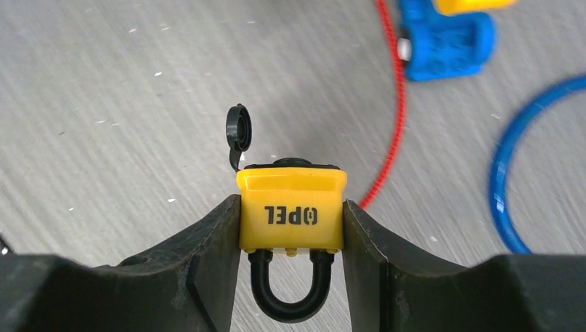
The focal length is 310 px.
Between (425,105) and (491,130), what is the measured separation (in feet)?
0.187

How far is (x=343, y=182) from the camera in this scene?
13.7 cm

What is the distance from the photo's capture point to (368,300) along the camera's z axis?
0.087 metres

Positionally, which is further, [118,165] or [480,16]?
[118,165]

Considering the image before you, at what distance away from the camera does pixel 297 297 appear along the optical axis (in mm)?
257

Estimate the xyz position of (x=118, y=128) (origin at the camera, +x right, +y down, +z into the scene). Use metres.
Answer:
(-0.131, -0.028, 0.238)

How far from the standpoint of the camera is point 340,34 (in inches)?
9.16

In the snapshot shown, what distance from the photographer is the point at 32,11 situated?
22.7cm

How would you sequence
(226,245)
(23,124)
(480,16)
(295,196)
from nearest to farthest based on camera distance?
(226,245) < (295,196) < (480,16) < (23,124)

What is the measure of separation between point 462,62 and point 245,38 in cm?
15.5

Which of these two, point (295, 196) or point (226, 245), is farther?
point (295, 196)

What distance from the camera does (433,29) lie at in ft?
0.684

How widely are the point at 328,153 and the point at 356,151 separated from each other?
0.071ft

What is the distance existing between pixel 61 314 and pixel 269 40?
0.223 meters

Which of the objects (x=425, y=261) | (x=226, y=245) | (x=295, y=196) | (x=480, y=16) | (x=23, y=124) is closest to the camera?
(x=425, y=261)

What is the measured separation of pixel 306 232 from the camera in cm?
12.7

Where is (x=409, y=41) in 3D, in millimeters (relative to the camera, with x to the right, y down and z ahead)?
(80, -86, 216)

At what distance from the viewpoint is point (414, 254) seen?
83 millimetres

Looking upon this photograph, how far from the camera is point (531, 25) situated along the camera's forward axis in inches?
9.22

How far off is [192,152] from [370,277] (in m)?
0.189

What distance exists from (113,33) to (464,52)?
0.250 metres

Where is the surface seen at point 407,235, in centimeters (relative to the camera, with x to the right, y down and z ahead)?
(9.3, 5.7, 25.3)

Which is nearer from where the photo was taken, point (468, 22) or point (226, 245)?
point (226, 245)
